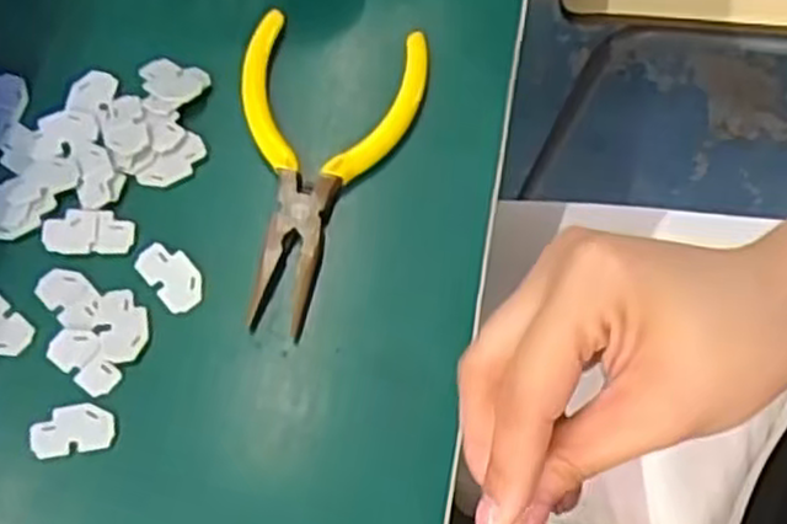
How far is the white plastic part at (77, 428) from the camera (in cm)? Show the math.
Opposite edges: (28, 438), (115, 423)
Physical size parallel to the image plane ≈ 2.9 cm
Size in the image = √((115 − 28)² + (438 − 423)²) = 88 px
Focal length ≈ 910 px
Distance from the camera = focal length × physical size / size in the image = 910 × 2.9 / 88 = 30.0 cm
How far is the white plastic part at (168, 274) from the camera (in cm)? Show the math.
Opposite edges: (148, 246), (196, 306)
Physical size parallel to the image plane ≈ 2.7 cm
Size in the image = √((196 − 148)² + (306 − 246)²) = 77 px
Distance from the camera = focal length × physical size / size in the image = 910 × 2.7 / 77 = 31.9 cm
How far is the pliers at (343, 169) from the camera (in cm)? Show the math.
Opposite edges: (422, 32), (250, 329)
Physical size parallel to the image plane ≈ 12.3 cm
Size in the image = √((422 − 250)² + (329 − 32)²) = 343 px
Distance from the camera = focal length × physical size / size in the image = 910 × 12.3 / 343 = 32.6 cm
